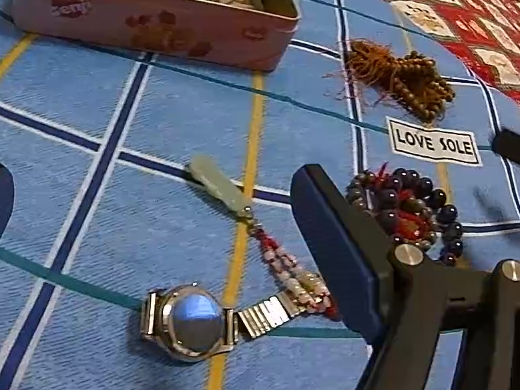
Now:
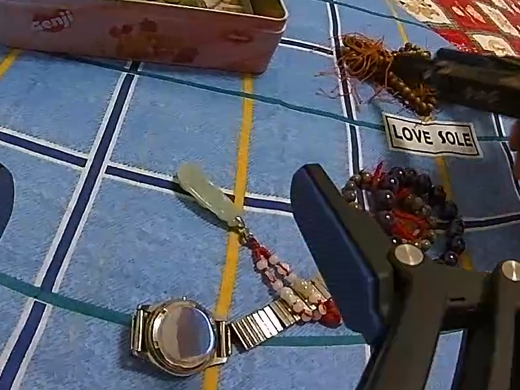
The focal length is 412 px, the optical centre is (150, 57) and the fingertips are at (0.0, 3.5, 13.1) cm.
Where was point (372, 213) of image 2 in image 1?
[374, 212]
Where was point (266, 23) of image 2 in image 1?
[280, 22]
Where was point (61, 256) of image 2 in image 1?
[72, 238]
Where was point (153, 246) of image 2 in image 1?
[164, 233]
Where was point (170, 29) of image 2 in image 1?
[187, 22]
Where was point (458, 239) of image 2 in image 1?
[456, 242]
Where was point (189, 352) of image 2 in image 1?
[197, 338]
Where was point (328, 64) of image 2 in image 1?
[336, 67]
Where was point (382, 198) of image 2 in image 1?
[385, 197]
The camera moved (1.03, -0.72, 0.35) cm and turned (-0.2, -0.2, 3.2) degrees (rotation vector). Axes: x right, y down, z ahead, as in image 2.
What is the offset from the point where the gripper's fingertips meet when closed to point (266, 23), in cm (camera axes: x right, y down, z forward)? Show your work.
In image 1: (280, 22)
Lens distortion: too large to triangulate
Depth ≈ 26.3 cm
Right of the camera ≈ 7.7 cm
Down from the camera ≈ -2.3 cm
Offset = (right, down, depth) - fingertips = (7.7, -2.3, 26.3) - (0.0, 3.5, 13.1) = (7.7, -5.8, 13.2) cm
Would closing now pinch that exact spot? no
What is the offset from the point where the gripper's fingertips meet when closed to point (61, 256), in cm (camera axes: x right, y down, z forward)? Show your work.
In image 1: (72, 238)
Lens distortion: too large to triangulate
Depth ≈ 16.8 cm
Right of the camera ≈ -4.0 cm
Down from the camera ≈ 9.0 cm
Offset = (right, down, depth) - fingertips = (-4.0, 9.0, 16.8) - (0.0, 3.5, 13.1) = (-4.0, 5.5, 3.7) cm
Would closing now pinch that exact spot? no
